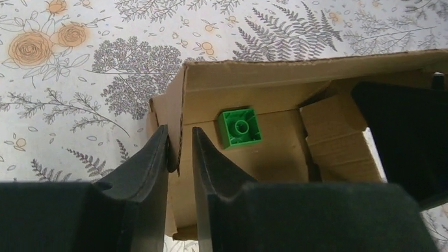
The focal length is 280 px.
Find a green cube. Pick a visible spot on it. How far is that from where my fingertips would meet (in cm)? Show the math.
Where the fingertips would meet: pixel (182, 134), depth ~ 14.9 cm
Green cube: pixel (237, 122), depth ~ 25.7 cm
Forward = object depth - fingertip depth = 25.7 - 14.9 = 10.8 cm
Right of the fingertips ~ 4.9 cm
Down from the fingertips ~ 0.3 cm
Total distance = sqrt(forward**2 + right**2 + down**2) = sqrt(10.8**2 + 4.9**2 + 0.3**2) = 11.9 cm
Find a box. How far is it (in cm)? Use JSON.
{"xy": [312, 149], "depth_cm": 27.4}
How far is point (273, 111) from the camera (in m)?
0.286
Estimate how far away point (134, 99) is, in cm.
27.2
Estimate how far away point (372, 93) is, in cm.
17.3
